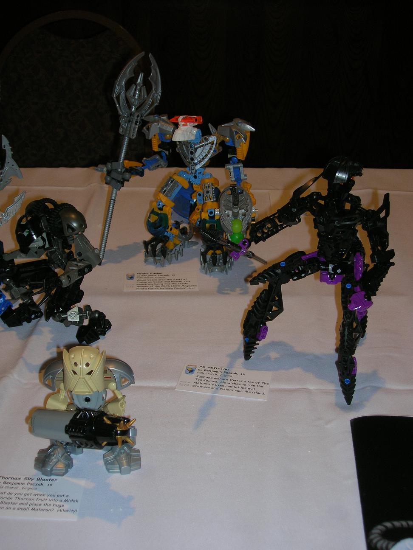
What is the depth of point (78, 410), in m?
0.621
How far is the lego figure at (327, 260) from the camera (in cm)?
74.9
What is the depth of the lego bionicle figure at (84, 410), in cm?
65.2
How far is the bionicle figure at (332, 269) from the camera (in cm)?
74.9
